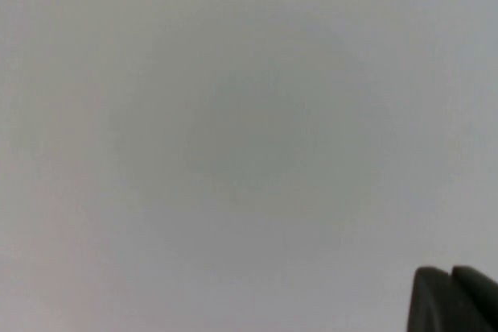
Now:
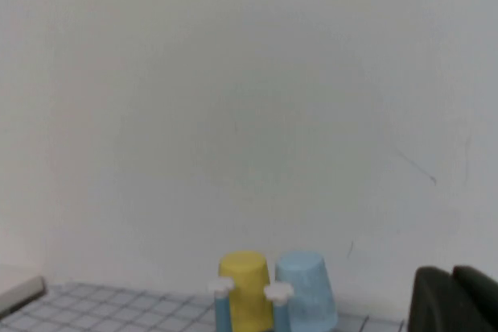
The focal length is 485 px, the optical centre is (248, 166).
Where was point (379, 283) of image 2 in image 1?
out of view
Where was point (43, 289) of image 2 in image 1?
out of view
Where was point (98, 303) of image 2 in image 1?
out of view
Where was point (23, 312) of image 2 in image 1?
out of view
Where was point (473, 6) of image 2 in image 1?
out of view
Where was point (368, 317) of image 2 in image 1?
out of view
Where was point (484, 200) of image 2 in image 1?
out of view
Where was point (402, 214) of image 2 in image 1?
out of view
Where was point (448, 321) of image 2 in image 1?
on the gripper
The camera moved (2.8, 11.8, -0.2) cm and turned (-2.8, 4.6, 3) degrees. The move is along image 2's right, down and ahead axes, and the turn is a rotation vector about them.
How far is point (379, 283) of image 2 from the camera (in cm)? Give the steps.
In image 1: out of view, so can't triangulate
Estimated depth ≈ 59.6 cm
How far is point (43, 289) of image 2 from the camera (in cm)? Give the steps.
In image 1: out of view, so can't triangulate
Estimated depth ≈ 81.5 cm
